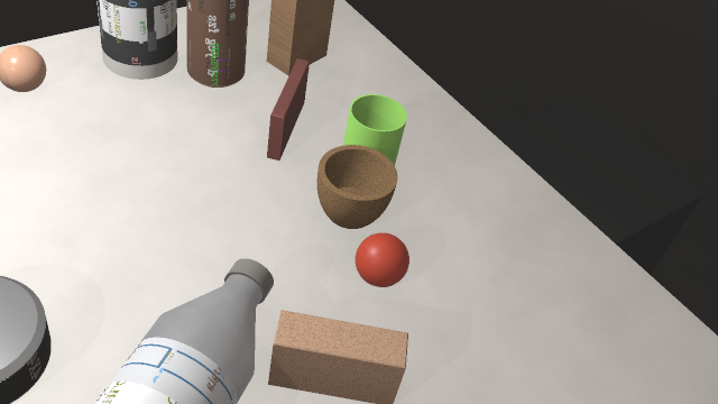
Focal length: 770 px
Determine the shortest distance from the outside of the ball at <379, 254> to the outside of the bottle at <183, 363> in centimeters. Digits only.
6.9
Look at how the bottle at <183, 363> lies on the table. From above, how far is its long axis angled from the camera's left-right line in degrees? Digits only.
69
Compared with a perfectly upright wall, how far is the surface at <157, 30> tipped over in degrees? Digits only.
0
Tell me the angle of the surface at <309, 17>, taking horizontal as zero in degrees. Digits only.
90
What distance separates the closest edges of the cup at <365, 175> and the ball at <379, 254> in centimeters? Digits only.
1.9
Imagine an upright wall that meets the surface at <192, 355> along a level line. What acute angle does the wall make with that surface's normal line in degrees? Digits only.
11
